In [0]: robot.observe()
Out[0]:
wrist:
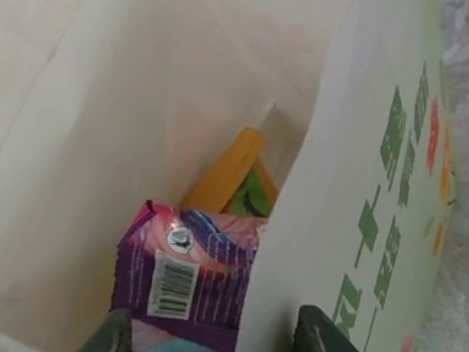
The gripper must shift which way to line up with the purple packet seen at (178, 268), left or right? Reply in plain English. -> Left, as far as I can tell.
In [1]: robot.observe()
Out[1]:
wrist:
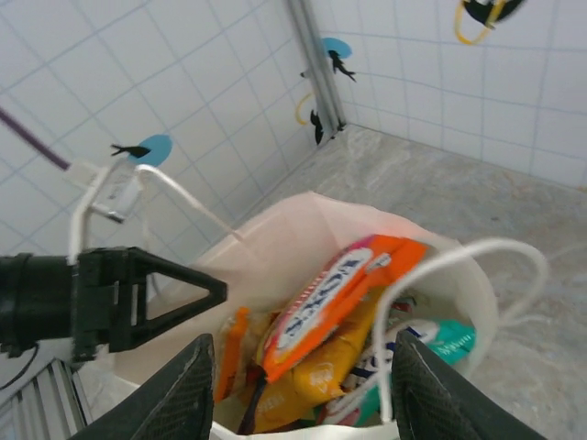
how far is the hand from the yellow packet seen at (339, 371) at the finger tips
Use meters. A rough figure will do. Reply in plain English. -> Looks like 0.15 metres.
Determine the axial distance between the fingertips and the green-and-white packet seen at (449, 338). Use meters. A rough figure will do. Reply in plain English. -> Estimated 0.10 metres.
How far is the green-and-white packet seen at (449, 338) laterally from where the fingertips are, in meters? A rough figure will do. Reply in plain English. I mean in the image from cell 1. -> My estimate is 0.10 metres right.
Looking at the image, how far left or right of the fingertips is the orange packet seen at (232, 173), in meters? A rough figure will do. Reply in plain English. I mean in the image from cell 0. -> 0.01 metres right, roughly.
